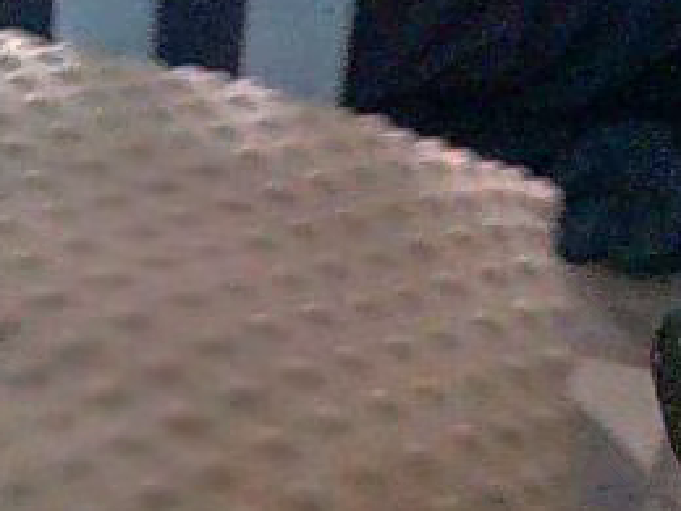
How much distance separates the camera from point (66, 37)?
0.477 metres

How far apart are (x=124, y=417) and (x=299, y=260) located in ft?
0.279

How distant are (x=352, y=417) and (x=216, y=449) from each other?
42 mm

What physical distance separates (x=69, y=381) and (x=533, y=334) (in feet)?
0.515

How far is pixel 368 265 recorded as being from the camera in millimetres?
367

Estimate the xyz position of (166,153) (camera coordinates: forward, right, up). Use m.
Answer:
(0.385, -0.064, 0.037)

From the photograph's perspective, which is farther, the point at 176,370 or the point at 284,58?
the point at 284,58

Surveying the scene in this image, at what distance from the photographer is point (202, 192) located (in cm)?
37.3

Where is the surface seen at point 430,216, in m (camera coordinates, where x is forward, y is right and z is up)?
(0.398, 0.033, 0.014)

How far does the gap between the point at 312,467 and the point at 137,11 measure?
252 mm

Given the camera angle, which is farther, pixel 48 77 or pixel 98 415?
pixel 48 77

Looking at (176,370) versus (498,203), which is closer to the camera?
(176,370)

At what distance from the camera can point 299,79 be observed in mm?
480

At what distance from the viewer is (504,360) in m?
0.354

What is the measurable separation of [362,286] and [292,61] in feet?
0.511

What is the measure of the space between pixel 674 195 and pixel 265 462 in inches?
28.46

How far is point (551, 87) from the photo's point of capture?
3.187ft

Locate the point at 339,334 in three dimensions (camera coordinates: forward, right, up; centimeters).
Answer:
(34.0, -0.1, -2.5)

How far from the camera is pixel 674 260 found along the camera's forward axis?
947mm

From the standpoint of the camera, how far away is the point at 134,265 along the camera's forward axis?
1.125ft

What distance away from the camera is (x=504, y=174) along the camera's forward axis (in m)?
0.439
